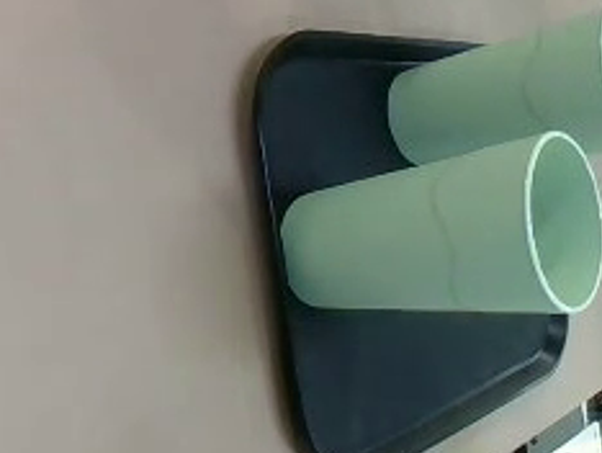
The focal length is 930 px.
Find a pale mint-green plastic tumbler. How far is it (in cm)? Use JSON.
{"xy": [492, 227], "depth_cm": 40.9}
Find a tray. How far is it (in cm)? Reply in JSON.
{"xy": [379, 382], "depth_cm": 56.5}
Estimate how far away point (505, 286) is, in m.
0.416
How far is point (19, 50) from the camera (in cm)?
39.7
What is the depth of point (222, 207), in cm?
48.2
